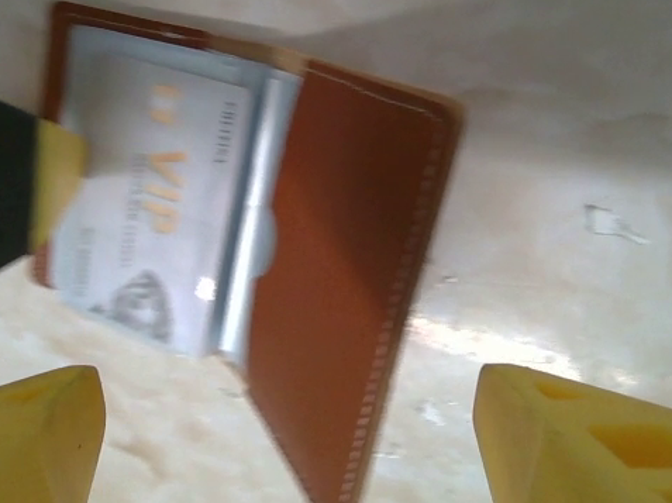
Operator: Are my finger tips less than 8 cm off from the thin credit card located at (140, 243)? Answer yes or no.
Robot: no
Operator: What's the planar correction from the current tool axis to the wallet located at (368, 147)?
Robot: right: 2.0 cm; up: 2.1 cm
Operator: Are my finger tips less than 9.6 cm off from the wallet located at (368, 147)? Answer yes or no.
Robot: yes
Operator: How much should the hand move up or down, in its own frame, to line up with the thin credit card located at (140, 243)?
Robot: down: 2.4 cm
